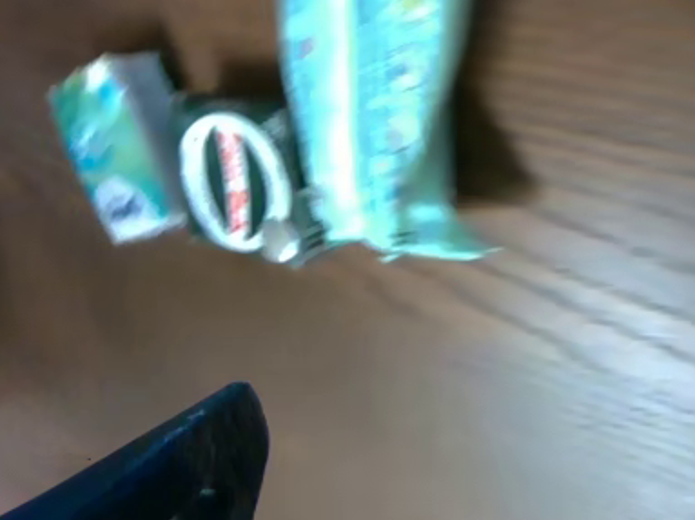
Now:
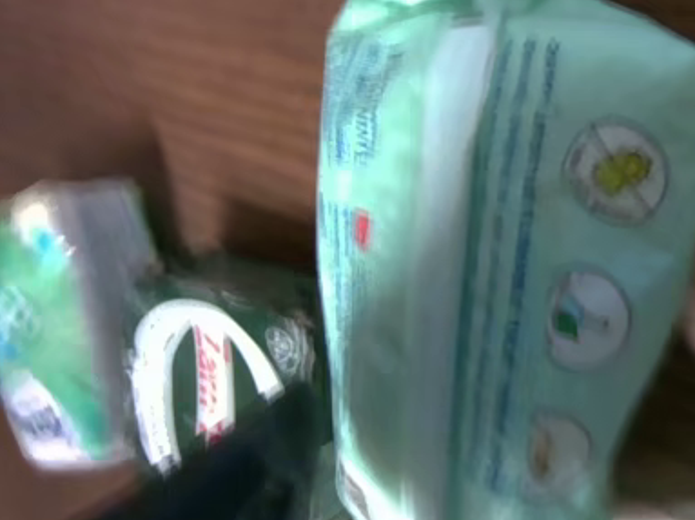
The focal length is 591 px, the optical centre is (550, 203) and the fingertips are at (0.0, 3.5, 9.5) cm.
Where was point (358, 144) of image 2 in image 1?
[300, 4]
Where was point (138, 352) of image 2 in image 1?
[183, 153]
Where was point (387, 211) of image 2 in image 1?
[318, 36]
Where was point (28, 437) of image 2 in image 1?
[112, 220]
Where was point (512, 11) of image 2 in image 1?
out of view
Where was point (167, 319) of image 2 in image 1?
[200, 129]
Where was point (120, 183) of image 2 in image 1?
[152, 53]
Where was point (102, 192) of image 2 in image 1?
[141, 58]
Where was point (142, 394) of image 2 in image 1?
[187, 178]
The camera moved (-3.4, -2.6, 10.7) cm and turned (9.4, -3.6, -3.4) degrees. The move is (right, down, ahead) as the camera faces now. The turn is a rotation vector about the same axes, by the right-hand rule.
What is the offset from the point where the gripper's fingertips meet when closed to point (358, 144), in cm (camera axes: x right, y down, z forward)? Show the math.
Match in image 1: (300, 4)
Lens distortion: small
Without the rotation = (300, 4) rotated by (-9.4, 3.6, 3.4) degrees = (361, 98)
Parallax in y = 98 - 144 = -46 px
Pixels from centre = 98 - 203 = -105 px
Depth = (focal length * move down - pixels from centre * move ahead) / parallax = (591 * (-2.6) - (-105) * 10.7) / (-46) = (-1536.6 - (-1123.5)) / (-46) = -413.1 / (-46) = 9.0 cm
Right of the camera = (x - centre x) * depth / focal length = (358 - 550) * 9.0 / 591 = -2.9 cm
Down from the camera = (y - centre y) * depth / focal length = (144 - 203) * 9.0 / 591 = -0.9 cm
Offset = (right, down, depth) - fingertips = (-2.9, -0.9, 9.0) - (0.0, 3.5, 9.5) = (-2.9, -4.4, -0.5) cm
Between the fingers? no
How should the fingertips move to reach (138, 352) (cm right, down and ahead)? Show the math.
Match in image 1: (183, 153)
Lens distortion: small
Without the rotation = (183, 153) rotated by (-9.4, 3.6, 3.4) degrees = (234, 230)
Parallax in y = 230 - 352 = -122 px
Pixels from centre = 230 - 203 = 27 px
Depth = (focal length * move down - pixels from centre * move ahead) / parallax = (591 * (-2.6) - 27 * 10.7) / (-122) = (-1536.6 - 288.9) / (-122) = -1825.5 / (-122) = 15.0 cm
Right of the camera = (x - centre x) * depth / focal length = (138 - 550) * 15.0 / 591 = -10.5 cm
Down from the camera = (y - centre y) * depth / focal length = (352 - 203) * 15.0 / 591 = 3.8 cm
Offset = (right, down, depth) - fingertips = (-10.5, 3.8, 15.0) - (0.0, 3.5, 9.5) = (-10.5, 0.3, 5.5) cm
Between the fingers? no
